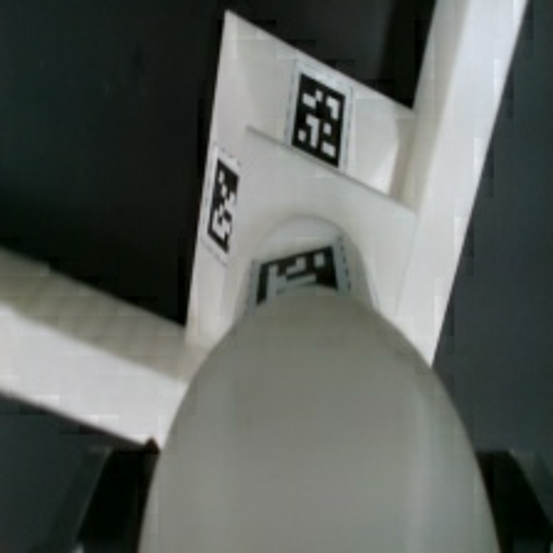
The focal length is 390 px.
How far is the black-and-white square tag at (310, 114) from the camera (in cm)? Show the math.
Real size ~ 2.5 cm
Endpoints: (289, 113), (348, 118)
Size in pixels = sqrt((348 - 289)**2 + (118 - 113)**2) = 59 px
Distance from the camera = focal length * real size / size in pixels = 390 * 2.5 / 59 = 16.5 cm
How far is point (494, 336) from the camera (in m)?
0.205
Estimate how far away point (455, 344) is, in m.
0.204
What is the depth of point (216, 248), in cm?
17.4
